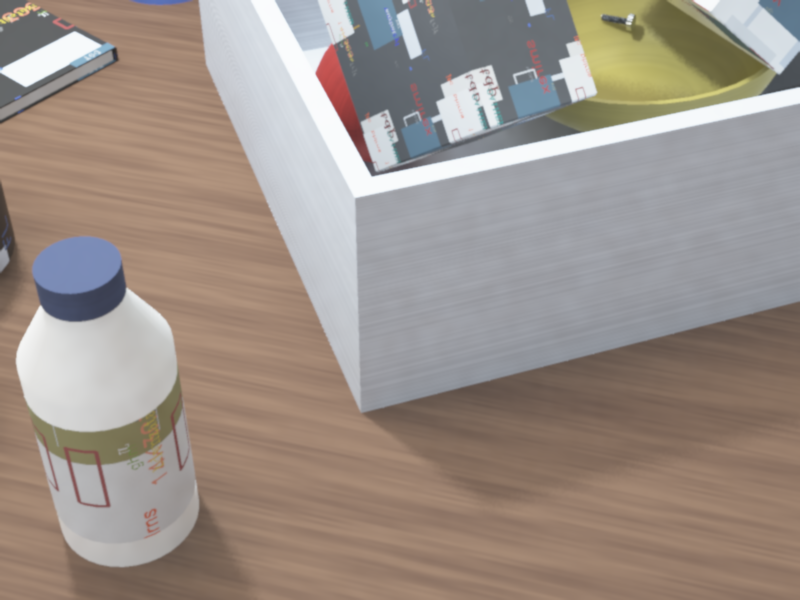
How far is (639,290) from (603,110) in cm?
11.2

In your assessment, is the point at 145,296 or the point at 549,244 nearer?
the point at 549,244

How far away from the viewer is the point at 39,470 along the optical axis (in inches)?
21.91

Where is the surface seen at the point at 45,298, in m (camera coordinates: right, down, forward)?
(-0.120, -0.001, 0.446)

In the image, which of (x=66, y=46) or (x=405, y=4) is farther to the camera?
(x=66, y=46)

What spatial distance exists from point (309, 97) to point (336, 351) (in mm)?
121

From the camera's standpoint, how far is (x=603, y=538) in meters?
0.53

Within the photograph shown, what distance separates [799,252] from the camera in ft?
2.00

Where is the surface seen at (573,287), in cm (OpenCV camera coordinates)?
(7.6, -0.5, 57.4)

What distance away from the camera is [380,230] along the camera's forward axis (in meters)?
0.52

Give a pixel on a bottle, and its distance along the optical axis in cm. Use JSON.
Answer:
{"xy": [107, 408], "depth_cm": 46.0}

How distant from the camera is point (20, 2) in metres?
0.82

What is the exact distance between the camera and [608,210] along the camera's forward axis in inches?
21.68

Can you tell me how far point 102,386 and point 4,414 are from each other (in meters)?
0.14

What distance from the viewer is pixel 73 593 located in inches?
20.10

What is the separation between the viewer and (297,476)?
554 mm

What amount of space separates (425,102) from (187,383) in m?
0.17

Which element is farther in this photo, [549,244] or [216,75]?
[216,75]
